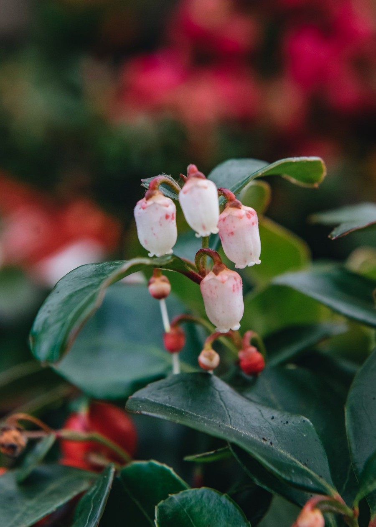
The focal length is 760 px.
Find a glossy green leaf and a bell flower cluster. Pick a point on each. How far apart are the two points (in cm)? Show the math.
Glossy green leaf: pixel (240, 425), depth ≈ 8.0 cm
Bell flower cluster: pixel (204, 224), depth ≈ 7.9 cm
Gap in the image plane ≈ 2.1 cm
Depth gap = 8.0 − 7.9 = 0.1 cm
Distance = √(gap in the image plane² + depth gap²) = √(2.1² + 0.1²) = 2.1 cm
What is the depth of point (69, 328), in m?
0.072
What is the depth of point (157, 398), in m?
0.082
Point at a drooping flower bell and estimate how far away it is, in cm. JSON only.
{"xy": [222, 294], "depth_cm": 8.0}
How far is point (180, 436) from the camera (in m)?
0.116
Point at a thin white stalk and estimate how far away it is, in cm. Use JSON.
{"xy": [167, 331], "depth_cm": 10.0}
